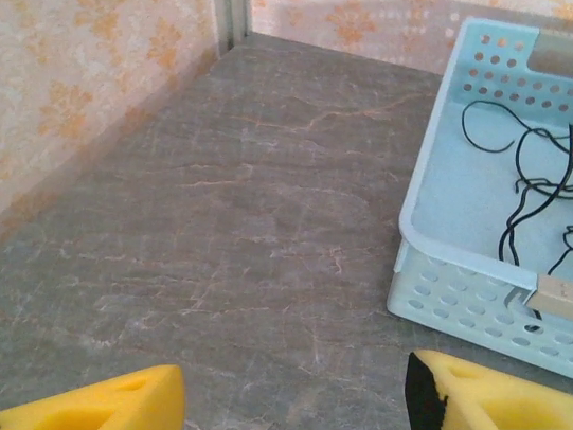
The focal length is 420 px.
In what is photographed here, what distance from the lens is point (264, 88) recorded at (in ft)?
1.464

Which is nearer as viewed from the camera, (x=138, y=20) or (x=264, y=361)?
(x=264, y=361)

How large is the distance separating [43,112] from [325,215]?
0.241 m

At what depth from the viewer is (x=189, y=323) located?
0.258 metres

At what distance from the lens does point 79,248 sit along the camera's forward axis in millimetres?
297

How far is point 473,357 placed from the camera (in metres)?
0.244

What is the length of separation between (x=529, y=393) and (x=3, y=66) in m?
0.357

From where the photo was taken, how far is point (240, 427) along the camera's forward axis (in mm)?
217

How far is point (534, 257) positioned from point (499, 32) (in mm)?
210

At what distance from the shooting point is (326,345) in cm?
24.9

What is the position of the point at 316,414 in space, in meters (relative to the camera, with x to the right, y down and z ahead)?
(0.016, 0.108, 0.222)

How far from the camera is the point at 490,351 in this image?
0.809ft

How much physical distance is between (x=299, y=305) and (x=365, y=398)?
6.9 centimetres

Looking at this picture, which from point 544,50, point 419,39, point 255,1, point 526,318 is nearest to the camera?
point 526,318

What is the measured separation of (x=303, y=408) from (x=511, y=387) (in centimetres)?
17.7

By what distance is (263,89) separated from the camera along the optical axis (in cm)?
44.4

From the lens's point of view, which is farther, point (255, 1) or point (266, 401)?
point (255, 1)

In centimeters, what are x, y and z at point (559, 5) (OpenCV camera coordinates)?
(25.8, -19.7, 39.0)

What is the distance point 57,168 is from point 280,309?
0.793 feet

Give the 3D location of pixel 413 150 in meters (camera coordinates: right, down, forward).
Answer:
(0.115, -0.058, 0.377)

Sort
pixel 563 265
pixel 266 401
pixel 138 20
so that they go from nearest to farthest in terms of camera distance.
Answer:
pixel 266 401
pixel 563 265
pixel 138 20

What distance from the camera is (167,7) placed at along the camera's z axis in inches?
16.84

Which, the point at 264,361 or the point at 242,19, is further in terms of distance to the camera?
the point at 242,19
